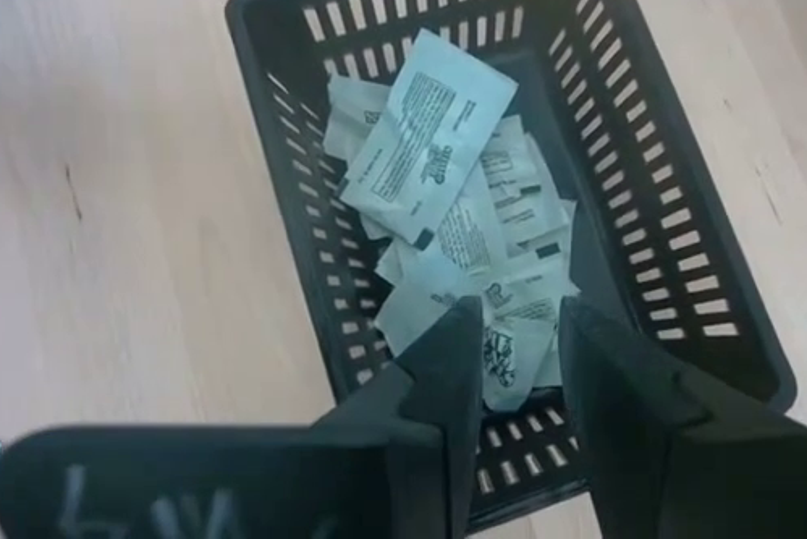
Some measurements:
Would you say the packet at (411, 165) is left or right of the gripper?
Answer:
Left.
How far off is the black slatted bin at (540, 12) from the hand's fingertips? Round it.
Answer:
Approximately 13 centimetres.
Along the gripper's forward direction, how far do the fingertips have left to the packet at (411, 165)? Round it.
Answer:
Approximately 8 centimetres.
